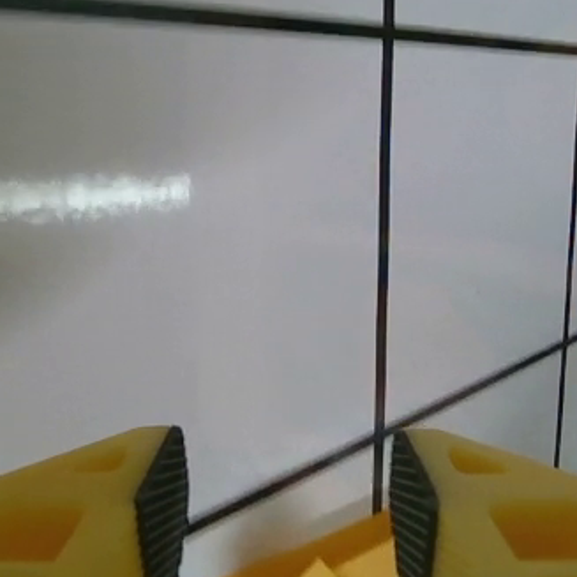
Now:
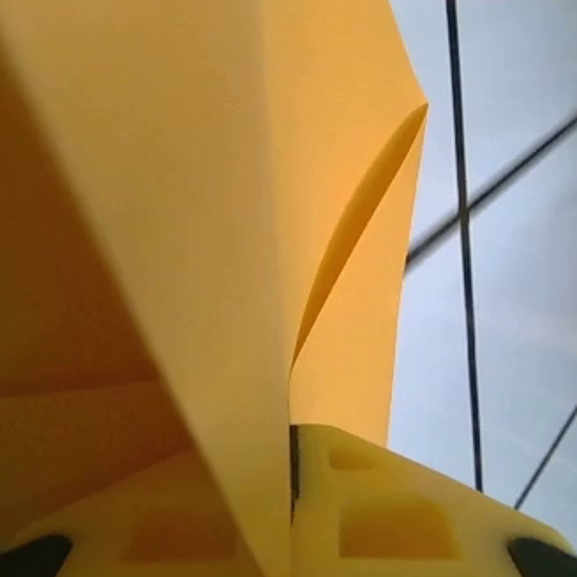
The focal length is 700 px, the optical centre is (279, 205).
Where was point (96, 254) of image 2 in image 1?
out of view
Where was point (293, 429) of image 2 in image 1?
on the gripper
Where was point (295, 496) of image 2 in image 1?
on the gripper
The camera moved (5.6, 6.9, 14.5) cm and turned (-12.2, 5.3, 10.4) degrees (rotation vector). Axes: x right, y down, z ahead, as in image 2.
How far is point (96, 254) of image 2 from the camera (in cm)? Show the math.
Match in image 1: out of view, so can't triangulate
Depth: about 6.9 cm
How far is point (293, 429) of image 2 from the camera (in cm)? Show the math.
Match in image 1: it moves with the camera, so can't triangulate
Depth: about 8.8 cm
